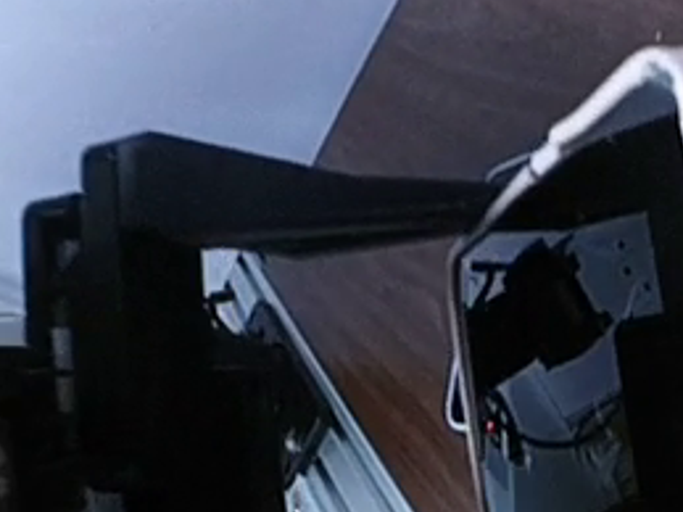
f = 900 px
Please tell me whether the spot at [357, 56] or the spot at [172, 157] is farther from the camera.
Answer: The spot at [357, 56]
Quick check: how far is the spot at [642, 3] from the spot at [9, 104]?
Answer: 54.5 cm
I'm checking: the spot at [642, 3] further than 100 cm from the camera? Reply YES or NO.
Answer: NO
